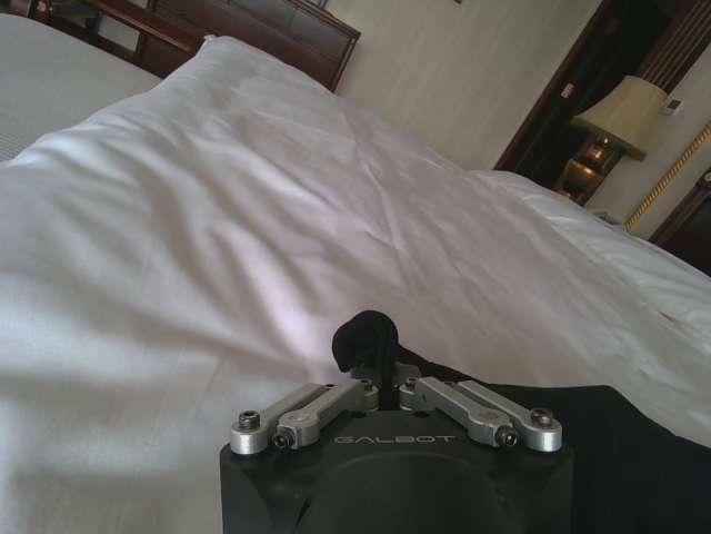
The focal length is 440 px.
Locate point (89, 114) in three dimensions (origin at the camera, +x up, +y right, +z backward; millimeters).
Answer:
(295, -497, -804)

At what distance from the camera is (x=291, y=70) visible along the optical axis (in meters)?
1.238

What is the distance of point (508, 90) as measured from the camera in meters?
3.454

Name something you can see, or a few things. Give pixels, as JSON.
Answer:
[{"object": "black fabric", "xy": [367, 338]}, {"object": "shirt", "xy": [621, 455]}]

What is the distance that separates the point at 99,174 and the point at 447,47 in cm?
346.8

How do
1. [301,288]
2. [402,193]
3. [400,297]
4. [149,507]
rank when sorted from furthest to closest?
[402,193]
[400,297]
[301,288]
[149,507]

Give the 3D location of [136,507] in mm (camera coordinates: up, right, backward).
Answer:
(-71, -67, -131)

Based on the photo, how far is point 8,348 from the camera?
5.99 inches

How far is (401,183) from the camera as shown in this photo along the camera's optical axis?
2.252 ft

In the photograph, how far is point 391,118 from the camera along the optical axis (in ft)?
11.217

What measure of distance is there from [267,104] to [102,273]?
2.032 feet

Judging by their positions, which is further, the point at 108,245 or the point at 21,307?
the point at 108,245

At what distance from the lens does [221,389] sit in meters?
0.183

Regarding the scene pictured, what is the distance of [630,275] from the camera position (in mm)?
1082

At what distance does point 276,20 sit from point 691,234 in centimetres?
247.3

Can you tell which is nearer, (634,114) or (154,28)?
(154,28)

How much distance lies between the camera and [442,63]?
10.771ft

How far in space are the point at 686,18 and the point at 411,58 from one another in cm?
165.0
